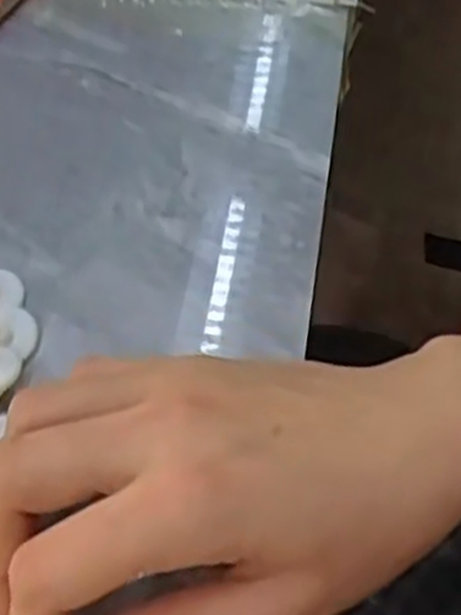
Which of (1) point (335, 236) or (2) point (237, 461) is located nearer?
(2) point (237, 461)

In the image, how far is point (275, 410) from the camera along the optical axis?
0.780ft

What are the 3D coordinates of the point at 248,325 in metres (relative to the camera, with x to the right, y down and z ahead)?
(0.006, 0.006, 0.298)

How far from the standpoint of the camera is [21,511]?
0.23m

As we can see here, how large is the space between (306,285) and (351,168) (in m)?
0.92

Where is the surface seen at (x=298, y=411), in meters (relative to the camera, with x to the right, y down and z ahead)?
(0.018, 0.027, 0.238)

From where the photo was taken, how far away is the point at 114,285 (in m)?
0.31

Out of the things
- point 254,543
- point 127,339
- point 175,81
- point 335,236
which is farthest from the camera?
point 335,236

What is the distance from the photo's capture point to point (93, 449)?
0.23m

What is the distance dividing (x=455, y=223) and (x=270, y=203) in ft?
3.10

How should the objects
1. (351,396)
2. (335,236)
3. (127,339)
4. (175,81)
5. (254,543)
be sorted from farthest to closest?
(335,236) → (175,81) → (127,339) → (351,396) → (254,543)

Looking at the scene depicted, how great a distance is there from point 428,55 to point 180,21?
1005mm

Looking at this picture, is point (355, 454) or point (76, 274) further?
point (76, 274)

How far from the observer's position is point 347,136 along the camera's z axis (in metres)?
1.19

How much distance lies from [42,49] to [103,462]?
0.21 meters

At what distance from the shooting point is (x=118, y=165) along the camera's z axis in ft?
1.10

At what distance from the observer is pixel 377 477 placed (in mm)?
234

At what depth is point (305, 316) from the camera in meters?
0.30

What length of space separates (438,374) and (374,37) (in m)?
1.08

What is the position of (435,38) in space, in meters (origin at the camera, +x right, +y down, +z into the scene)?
(0.320, -0.416, 1.319)

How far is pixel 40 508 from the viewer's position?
236 millimetres

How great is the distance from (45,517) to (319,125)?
0.18 m

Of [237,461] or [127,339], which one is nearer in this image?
[237,461]
